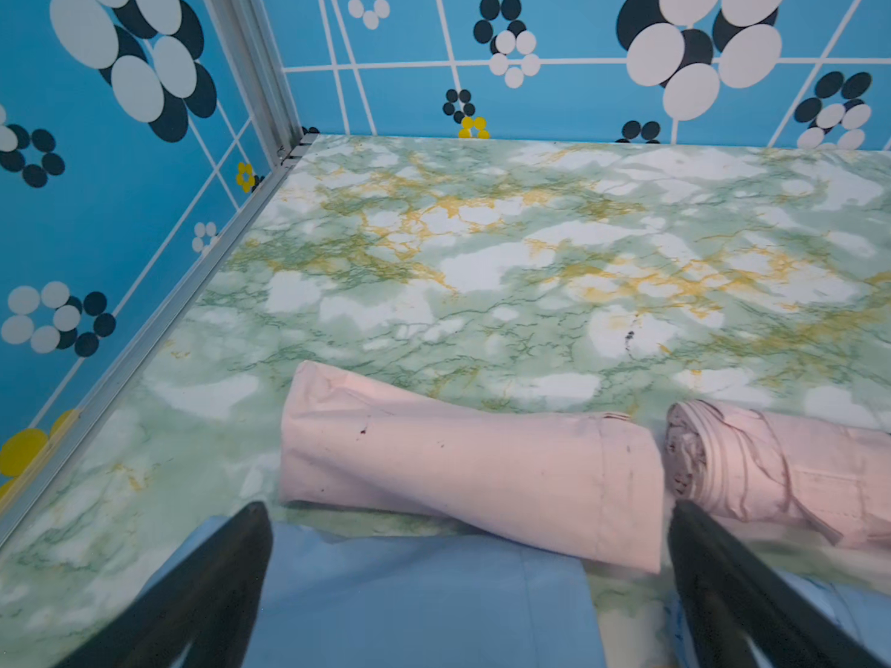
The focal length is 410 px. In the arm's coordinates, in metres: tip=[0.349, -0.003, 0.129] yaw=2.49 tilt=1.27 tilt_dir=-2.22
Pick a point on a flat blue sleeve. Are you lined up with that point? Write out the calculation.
Flat blue sleeve: pixel (395, 606)
Going straight down, the gripper lands at: (467, 609)
Error right in the picture ≈ -0.028 m
Error up in the picture ≈ 0.001 m
Picture right, in the arm's axes = (cos(yaw), sin(yaw)) = (cos(2.49), sin(2.49)) = (-0.795, 0.606)
Picture up, in the arm's axes = (-sin(yaw), cos(yaw)) = (-0.606, -0.795)
Move = error right · picture right + error up · picture up = -0.028 · (-0.795, 0.606) + 0.001 · (-0.606, -0.795) = (0.022, -0.018) m
New position = tip + move = (0.349, -0.003) + (0.022, -0.018) = (0.371, -0.021) m
Length of the move = √(0.022² + (-0.018)²) = 0.028 m
Lined up (within 0.02 m)? 0.028 ≥ 0.02, so no
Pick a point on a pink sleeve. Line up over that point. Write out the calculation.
Pink sleeve: pixel (459, 466)
Going straight down, the gripper lands at: (467, 609)
Error right in the picture ≈ -0.002 m
Error up in the picture ≈ 0.046 m
Picture right, in the arm's axes = (cos(yaw), sin(yaw)) = (cos(2.49), sin(2.49)) = (-0.795, 0.606)
Picture up, in the arm's axes = (-sin(yaw), cos(yaw)) = (-0.606, -0.795)
Move = error right · picture right + error up · picture up = -0.002 · (-0.795, 0.606) + 0.046 · (-0.606, -0.795) = (-0.026, -0.038) m
New position = tip + move = (0.349, -0.003) + (-0.026, -0.038) = (0.323, -0.041) m
Length of the move = √((-0.026)² + (-0.038)²) = 0.046 m
Lined up before the move (within 0.02 m)? 0.046 ≥ 0.02, so no
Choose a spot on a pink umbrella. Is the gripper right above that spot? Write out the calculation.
Pink umbrella: pixel (843, 485)
Going straight down, the gripper lands at: (467, 609)
Error right in the picture ≈ 0.160 m
Error up in the picture ≈ 0.036 m
Picture right, in the arm's axes = (cos(yaw), sin(yaw)) = (cos(2.49), sin(2.49)) = (-0.795, 0.606)
Picture up, in the arm's axes = (-sin(yaw), cos(yaw)) = (-0.606, -0.795)
Move = error right · picture right + error up · picture up = 0.160 · (-0.795, 0.606) + 0.036 · (-0.606, -0.795) = (-0.149, 0.068) m
New position = tip + move = (0.349, -0.003) + (-0.149, 0.068) = (0.200, 0.065) m
Length of the move = √((-0.149)² + 0.068²) = 0.164 m
Lined up (within 0.02 m)? 0.164 ≥ 0.02, so no
